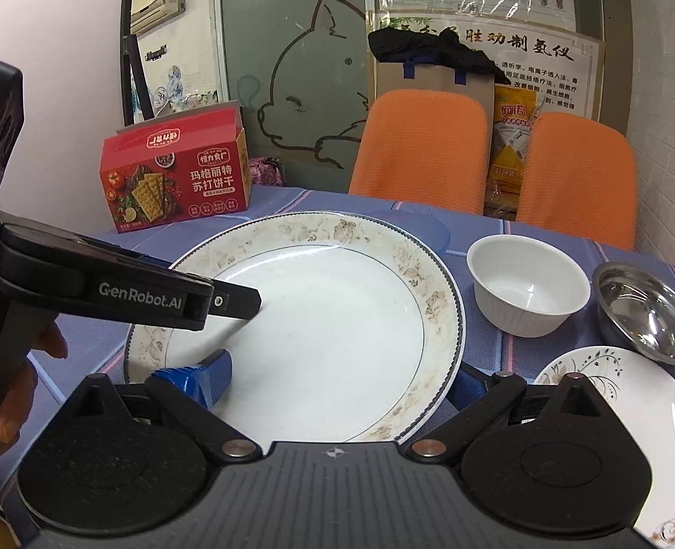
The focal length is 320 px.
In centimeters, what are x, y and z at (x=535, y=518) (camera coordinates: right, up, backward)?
(3.0, -3.7, -3.2)

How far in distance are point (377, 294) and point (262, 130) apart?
1635mm

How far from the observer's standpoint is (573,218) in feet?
2.25

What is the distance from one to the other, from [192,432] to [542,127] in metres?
0.93

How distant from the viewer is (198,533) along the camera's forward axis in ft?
0.11

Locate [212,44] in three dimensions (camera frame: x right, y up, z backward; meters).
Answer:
(-0.687, 1.258, -1.359)

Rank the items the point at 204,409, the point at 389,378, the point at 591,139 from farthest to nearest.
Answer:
1. the point at 591,139
2. the point at 389,378
3. the point at 204,409

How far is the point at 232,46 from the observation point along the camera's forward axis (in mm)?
1331

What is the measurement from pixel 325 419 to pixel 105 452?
3.60 inches

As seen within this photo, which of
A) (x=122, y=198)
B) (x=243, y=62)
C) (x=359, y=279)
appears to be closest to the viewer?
(x=359, y=279)

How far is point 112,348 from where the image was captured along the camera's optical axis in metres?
0.24

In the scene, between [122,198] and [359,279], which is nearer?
[359,279]

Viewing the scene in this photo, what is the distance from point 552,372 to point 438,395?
13.5cm

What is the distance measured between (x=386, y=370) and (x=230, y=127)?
0.41 meters

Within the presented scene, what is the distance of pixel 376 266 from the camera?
7.10 inches

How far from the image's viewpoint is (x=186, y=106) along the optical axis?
1.66m

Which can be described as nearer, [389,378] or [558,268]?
[389,378]

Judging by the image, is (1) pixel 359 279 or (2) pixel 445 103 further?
(2) pixel 445 103

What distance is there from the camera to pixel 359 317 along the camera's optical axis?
0.16 meters

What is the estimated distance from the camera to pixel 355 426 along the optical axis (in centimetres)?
11.8

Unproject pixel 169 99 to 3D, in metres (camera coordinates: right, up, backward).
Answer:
(-1.086, 1.131, -1.683)

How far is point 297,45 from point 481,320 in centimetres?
149.5

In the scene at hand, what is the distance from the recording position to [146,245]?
39.7 cm
